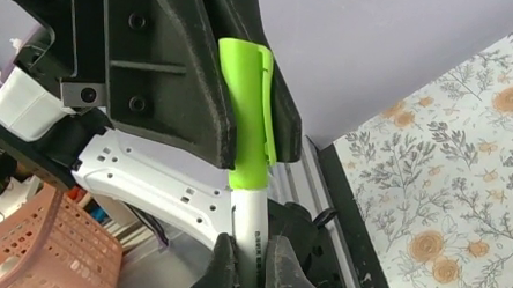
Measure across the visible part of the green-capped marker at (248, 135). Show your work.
Physical span: about 4.1 cm
Opposite edges: (246, 42), (250, 189)
Span in pixels = sqrt((250 - 246)^2 + (189 - 42)^2) = 147 px
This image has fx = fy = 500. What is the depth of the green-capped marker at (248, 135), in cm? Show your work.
Distance = focal length * physical span / span in pixels = 500 * 4.1 / 147 = 13.9 cm
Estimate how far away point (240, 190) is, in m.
0.14
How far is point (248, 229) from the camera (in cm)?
13.4
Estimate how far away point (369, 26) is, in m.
0.71
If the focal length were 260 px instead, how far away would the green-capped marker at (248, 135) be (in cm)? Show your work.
Distance = focal length * physical span / span in pixels = 260 * 4.1 / 147 = 7.3 cm
